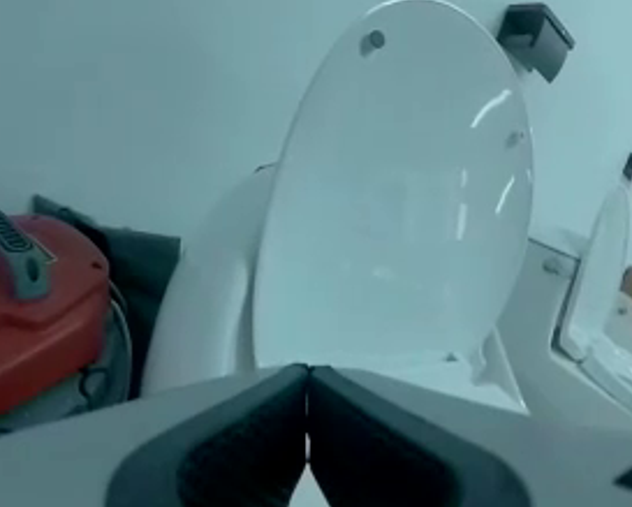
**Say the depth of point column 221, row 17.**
0.459 m

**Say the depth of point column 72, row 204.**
0.500 m

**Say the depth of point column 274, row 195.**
0.247 m

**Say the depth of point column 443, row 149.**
0.348 m

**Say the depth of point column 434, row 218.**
0.370 m

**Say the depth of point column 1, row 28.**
0.335 m

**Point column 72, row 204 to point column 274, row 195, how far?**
0.451 m

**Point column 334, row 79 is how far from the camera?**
0.249 m

